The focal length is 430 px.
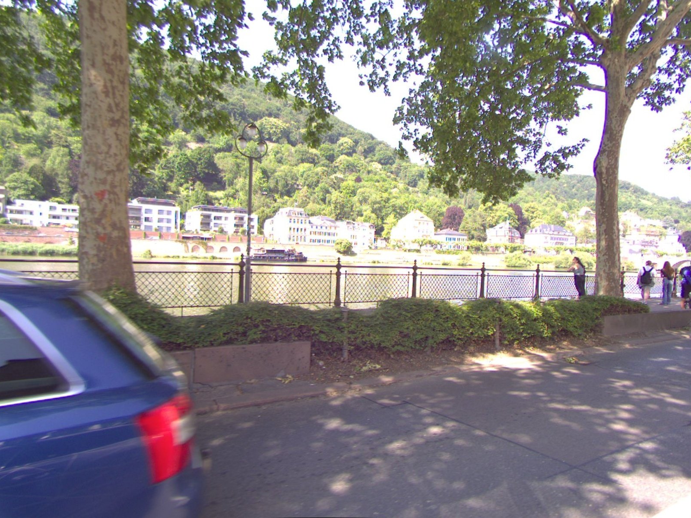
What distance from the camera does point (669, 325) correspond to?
11.0 meters

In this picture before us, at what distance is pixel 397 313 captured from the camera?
6.43 meters

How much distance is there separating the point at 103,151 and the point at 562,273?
15540 mm

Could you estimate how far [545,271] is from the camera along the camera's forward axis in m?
15.3

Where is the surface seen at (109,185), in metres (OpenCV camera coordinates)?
(-2.77, -0.83, 4.88)

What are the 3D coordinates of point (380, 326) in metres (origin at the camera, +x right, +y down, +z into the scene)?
(0.50, 0.94, 6.16)

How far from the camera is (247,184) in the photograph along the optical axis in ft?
29.1

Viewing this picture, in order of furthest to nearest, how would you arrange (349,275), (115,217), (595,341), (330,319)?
(349,275), (595,341), (330,319), (115,217)

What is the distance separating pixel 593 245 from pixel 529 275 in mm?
3440

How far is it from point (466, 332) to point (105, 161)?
5.80 metres

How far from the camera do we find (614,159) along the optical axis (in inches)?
440

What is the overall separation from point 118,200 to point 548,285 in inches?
576

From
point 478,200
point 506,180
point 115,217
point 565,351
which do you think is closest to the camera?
point 115,217

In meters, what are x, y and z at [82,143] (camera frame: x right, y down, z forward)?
(-3.03, -1.27, 4.76)

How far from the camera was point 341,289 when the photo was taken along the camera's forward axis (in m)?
10.7

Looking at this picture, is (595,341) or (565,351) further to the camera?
(595,341)

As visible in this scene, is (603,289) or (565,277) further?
(565,277)

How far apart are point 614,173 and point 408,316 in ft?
26.8

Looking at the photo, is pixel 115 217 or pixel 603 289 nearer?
pixel 115 217

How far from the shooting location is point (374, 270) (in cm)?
1128

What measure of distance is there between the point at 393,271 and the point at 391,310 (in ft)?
16.9

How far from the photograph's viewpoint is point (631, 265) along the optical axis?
55.3ft

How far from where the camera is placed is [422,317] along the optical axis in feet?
21.6
